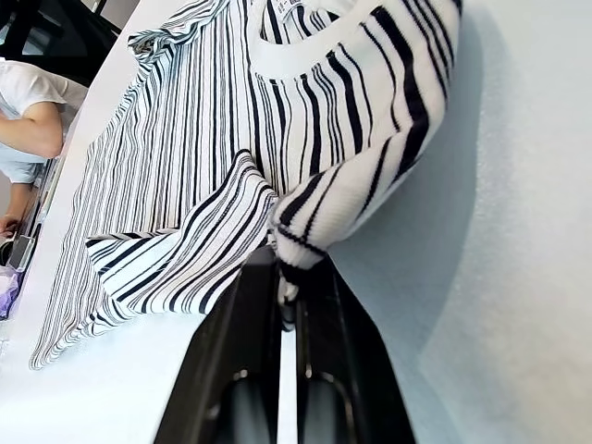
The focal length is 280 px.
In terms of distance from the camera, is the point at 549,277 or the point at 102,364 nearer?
the point at 549,277

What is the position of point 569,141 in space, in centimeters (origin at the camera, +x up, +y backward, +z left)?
(2.8, -8.2, -8.1)

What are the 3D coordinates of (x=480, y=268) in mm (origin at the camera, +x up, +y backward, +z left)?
(-10, -87, -56)

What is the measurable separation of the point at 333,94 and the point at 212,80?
15.5cm

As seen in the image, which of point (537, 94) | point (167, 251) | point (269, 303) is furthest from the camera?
point (167, 251)

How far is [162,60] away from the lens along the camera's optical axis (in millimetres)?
316

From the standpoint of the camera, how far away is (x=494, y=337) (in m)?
0.082

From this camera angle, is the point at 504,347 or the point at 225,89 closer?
the point at 504,347

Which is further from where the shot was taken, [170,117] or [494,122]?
[170,117]

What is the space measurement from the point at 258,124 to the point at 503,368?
0.488 feet

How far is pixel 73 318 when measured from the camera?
27.2 centimetres

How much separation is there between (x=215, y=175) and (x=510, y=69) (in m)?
0.150

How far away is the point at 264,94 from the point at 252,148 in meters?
0.032

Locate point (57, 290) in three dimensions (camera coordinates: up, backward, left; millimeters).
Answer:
(-65, -336, 289)

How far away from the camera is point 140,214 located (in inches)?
9.23

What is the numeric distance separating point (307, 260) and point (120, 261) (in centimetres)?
16.8

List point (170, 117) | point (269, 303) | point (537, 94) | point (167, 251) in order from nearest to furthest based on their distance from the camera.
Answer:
point (269, 303), point (537, 94), point (167, 251), point (170, 117)

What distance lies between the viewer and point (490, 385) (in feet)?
0.260

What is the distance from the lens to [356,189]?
67 mm

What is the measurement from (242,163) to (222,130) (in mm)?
52

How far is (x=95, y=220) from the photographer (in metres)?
0.311

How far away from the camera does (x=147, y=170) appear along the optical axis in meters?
0.252

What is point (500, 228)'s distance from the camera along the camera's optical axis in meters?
0.087
